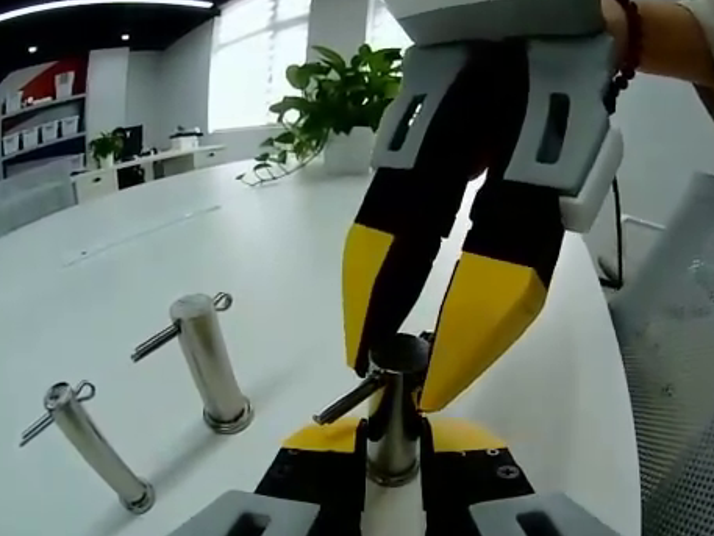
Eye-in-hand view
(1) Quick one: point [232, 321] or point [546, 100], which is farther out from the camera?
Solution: Point [232, 321]
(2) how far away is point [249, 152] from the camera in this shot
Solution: ~3384 mm
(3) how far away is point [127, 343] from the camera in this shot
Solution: ~191 mm
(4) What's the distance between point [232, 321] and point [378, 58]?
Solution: ~763 mm
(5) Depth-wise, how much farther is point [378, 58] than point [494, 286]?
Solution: ~641 mm
